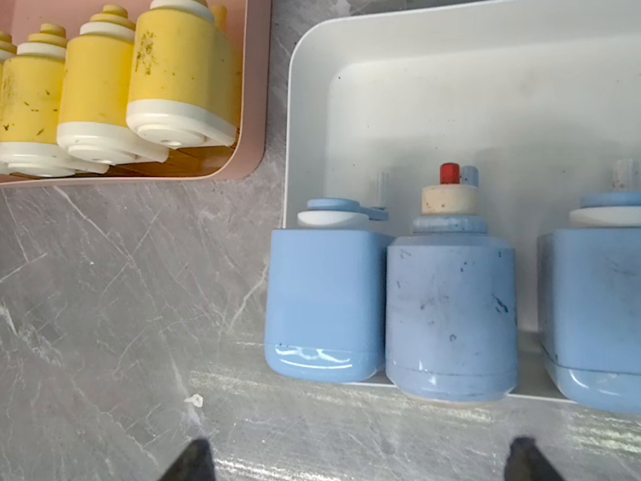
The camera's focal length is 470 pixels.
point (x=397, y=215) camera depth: 28 cm
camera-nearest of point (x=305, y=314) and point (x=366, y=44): point (x=305, y=314)
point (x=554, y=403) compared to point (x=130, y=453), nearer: point (x=554, y=403)
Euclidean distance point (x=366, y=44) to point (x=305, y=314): 16 cm
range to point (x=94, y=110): 26 cm
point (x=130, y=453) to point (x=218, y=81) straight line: 24 cm
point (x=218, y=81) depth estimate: 27 cm
